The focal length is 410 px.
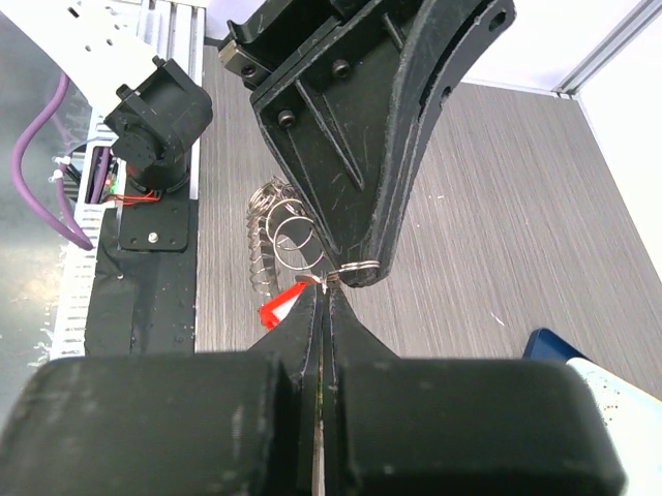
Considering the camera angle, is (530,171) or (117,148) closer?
(117,148)

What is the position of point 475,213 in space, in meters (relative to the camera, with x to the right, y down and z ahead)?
(0.206, -0.049, 0.584)

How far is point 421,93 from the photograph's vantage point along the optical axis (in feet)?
0.472

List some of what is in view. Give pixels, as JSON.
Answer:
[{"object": "small split ring", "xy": [360, 265]}]

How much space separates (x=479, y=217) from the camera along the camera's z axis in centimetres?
58.3

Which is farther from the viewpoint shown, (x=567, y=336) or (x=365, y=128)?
(x=567, y=336)

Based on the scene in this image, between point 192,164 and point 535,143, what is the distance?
55.9 centimetres

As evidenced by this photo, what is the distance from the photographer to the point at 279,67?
154 mm

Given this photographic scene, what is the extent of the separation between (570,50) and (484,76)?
16.1 centimetres

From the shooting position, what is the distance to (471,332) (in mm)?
500

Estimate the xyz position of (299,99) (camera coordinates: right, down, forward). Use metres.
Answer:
(-0.013, -0.058, 0.159)

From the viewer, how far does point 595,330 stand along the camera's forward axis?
0.554m

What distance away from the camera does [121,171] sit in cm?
46.5

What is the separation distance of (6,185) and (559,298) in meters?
0.688

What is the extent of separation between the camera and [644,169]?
68.6cm

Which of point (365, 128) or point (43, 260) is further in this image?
point (43, 260)

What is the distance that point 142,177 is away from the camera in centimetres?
42.3

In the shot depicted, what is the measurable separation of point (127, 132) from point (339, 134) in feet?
0.904
